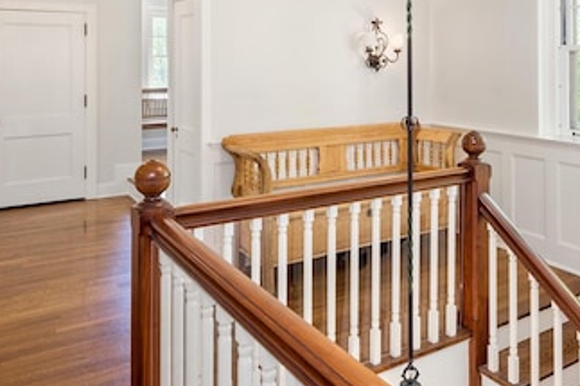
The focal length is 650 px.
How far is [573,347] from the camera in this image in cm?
378

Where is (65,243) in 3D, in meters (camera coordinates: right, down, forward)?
(-1.84, 0.42, 5.45)

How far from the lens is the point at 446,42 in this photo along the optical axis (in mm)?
5408

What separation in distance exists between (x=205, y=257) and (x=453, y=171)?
1.66 m

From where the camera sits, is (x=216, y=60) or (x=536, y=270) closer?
(x=536, y=270)

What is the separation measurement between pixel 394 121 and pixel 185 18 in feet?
6.13

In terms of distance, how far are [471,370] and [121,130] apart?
523 centimetres

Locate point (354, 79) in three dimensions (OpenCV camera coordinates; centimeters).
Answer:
(52, -90, 520)

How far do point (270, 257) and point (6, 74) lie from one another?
4522 mm

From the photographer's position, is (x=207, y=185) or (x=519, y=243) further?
(x=207, y=185)

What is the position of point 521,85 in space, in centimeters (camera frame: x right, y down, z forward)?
(174, -81, 480)

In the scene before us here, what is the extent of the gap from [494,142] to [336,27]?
1524 mm

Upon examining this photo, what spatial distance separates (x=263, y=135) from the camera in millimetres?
4714

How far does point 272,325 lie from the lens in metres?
1.27

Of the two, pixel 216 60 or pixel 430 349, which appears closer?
pixel 430 349

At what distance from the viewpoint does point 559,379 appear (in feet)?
9.41

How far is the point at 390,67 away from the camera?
5381 millimetres

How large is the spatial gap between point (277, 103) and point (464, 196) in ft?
7.02

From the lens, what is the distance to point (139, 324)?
229 centimetres

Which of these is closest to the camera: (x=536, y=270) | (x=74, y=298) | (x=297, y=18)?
(x=536, y=270)

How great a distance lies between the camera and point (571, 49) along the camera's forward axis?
4.56 m

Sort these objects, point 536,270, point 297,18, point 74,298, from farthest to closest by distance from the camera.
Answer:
point 297,18, point 74,298, point 536,270

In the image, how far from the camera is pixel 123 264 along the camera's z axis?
4.84 metres
